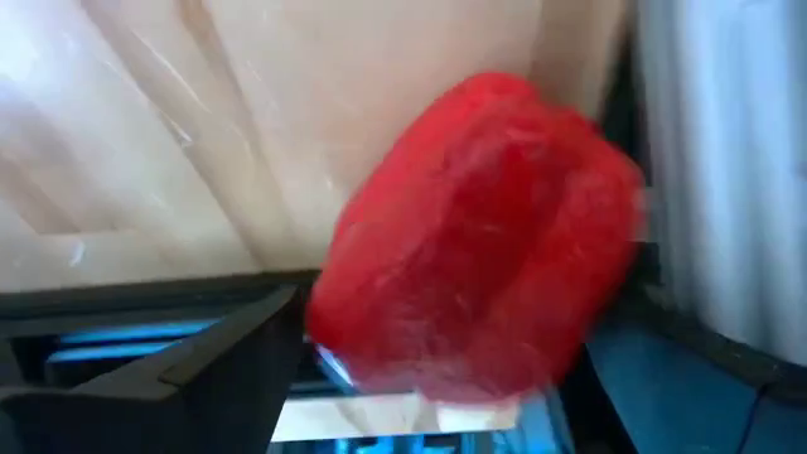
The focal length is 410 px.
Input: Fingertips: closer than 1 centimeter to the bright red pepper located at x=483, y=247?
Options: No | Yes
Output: No
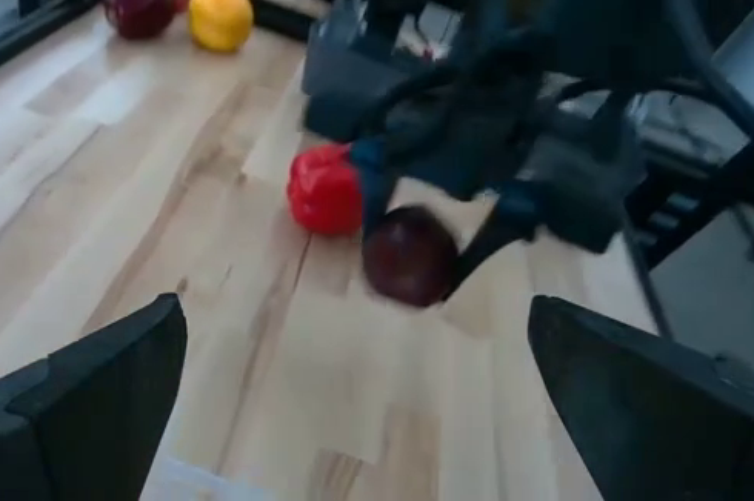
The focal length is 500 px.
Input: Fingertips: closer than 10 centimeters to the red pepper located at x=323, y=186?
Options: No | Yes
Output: No
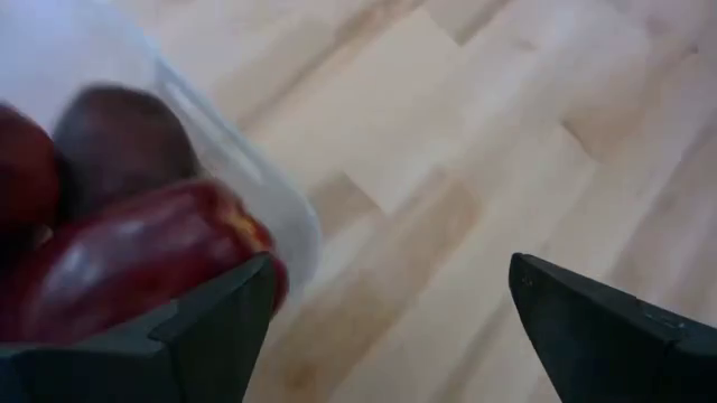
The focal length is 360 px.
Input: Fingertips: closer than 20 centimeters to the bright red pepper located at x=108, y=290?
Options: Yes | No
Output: Yes
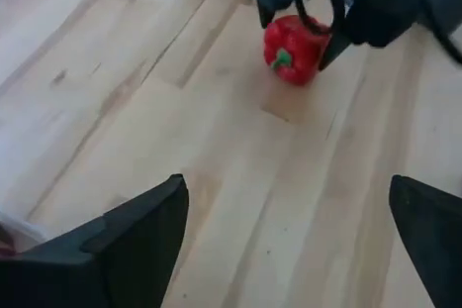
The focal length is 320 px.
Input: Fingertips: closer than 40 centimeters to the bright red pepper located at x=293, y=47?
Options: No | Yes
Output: Yes
